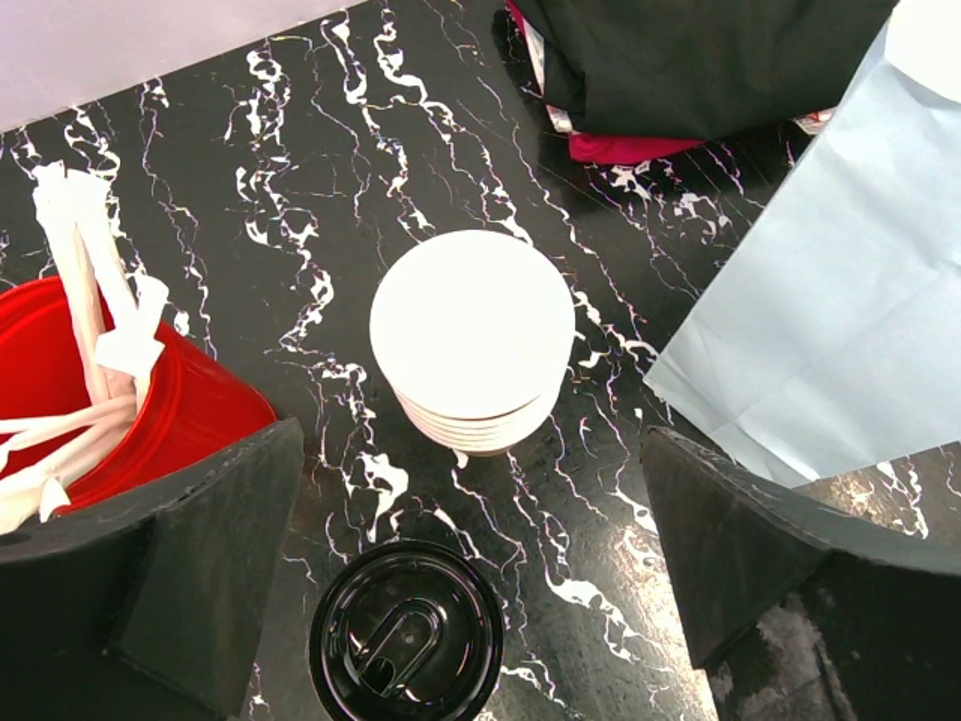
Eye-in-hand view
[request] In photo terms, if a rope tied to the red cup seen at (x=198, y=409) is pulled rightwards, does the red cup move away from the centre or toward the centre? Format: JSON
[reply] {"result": "toward the centre"}
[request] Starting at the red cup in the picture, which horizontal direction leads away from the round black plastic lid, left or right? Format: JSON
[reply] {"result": "left"}
